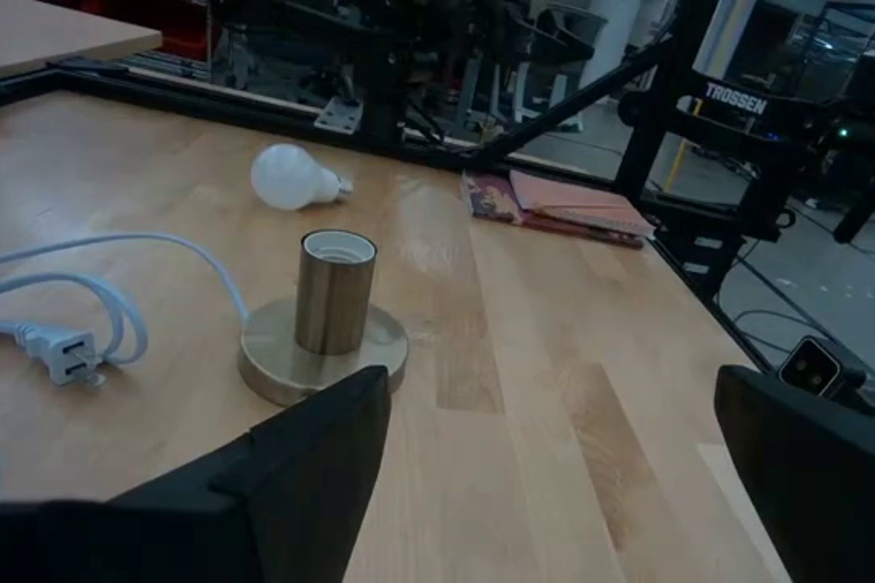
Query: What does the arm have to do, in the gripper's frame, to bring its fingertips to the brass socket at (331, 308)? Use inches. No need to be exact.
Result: Left 4 in, down 2 in, forward 7 in.
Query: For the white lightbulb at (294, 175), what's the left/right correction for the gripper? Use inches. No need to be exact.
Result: Left 8 in.
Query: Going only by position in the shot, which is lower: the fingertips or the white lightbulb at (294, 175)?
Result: The fingertips.
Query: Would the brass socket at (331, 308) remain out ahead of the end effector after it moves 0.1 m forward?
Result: Yes.
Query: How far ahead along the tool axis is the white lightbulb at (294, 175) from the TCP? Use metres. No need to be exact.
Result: 0.38 m.
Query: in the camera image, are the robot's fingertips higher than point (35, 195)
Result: No.
